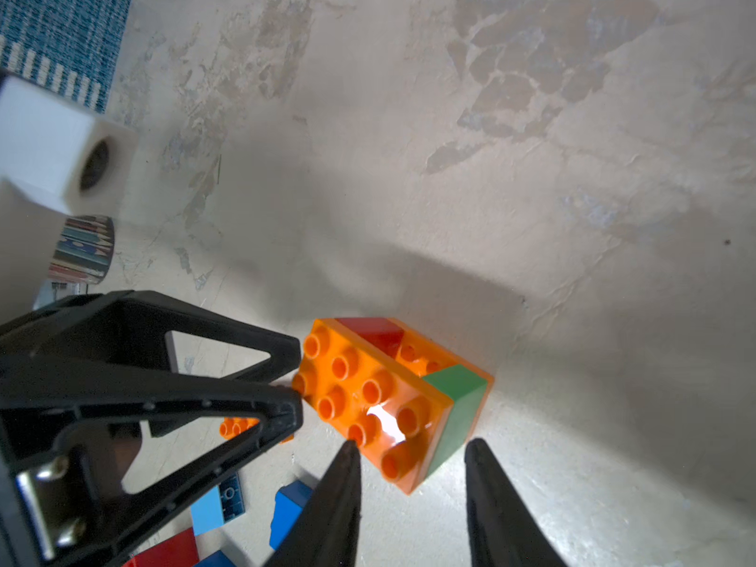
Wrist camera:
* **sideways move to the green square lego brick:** 2 centimetres right.
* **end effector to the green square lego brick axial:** 3 centimetres.
